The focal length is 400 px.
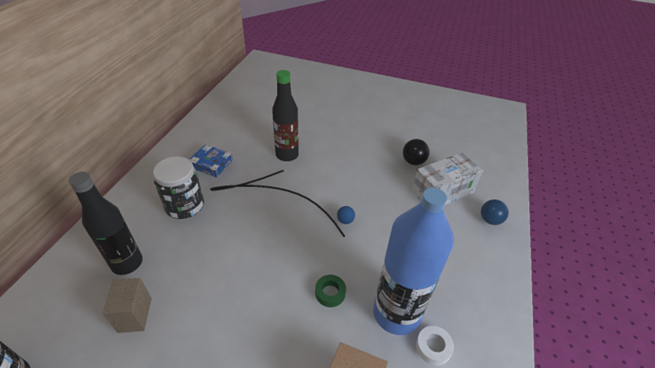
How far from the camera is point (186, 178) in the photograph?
803 mm

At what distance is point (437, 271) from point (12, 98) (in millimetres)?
767

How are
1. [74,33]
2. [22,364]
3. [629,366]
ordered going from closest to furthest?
[22,364] → [74,33] → [629,366]

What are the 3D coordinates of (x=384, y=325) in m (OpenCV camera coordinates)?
(0.100, 0.247, 0.698)

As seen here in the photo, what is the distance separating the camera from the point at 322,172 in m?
0.989

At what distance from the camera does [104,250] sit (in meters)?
0.712

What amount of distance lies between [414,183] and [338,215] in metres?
0.204

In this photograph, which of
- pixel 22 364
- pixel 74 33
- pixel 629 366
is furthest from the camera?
pixel 629 366

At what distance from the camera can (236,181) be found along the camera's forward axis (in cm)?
95.7

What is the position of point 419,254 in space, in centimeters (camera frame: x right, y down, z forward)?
(12.3, 9.5, 53.7)

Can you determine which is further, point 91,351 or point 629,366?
point 629,366

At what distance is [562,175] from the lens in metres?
2.132

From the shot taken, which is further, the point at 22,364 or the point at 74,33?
the point at 74,33

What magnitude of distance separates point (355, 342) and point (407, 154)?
0.478 meters

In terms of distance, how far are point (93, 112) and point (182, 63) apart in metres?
0.327

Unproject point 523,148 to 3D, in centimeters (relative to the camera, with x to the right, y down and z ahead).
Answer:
(52.9, -9.6, 108.3)

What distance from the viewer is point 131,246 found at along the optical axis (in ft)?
2.439

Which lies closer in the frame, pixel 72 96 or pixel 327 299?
pixel 327 299

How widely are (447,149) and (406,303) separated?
0.562 metres

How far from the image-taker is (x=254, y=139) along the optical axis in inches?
42.22

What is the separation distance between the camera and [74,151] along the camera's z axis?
0.849m

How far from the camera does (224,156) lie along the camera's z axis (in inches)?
38.60

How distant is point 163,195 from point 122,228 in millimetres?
125
